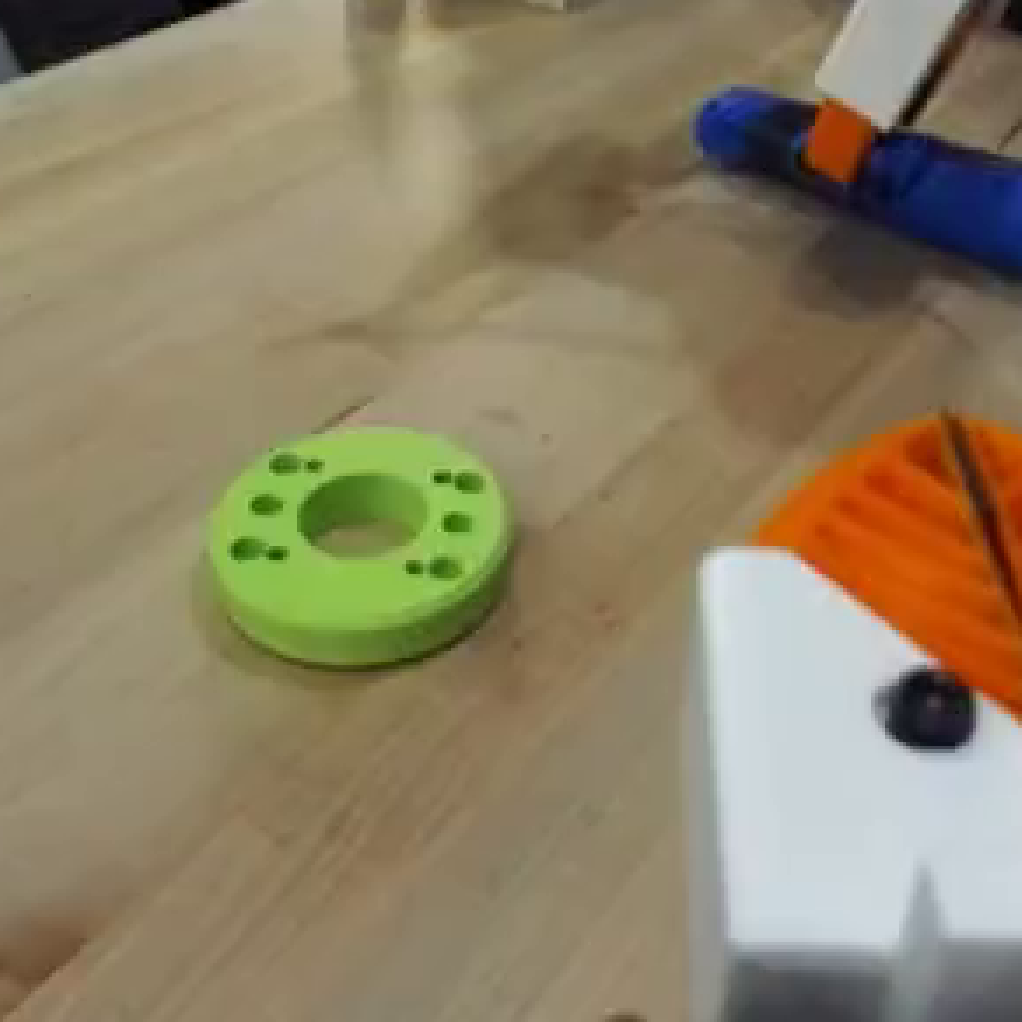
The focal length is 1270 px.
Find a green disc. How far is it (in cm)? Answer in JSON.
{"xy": [362, 530], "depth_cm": 40.3}
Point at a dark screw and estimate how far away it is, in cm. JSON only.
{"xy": [922, 701], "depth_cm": 10.9}
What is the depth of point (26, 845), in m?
0.313
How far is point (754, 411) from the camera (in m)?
0.472
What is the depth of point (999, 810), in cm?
10.3
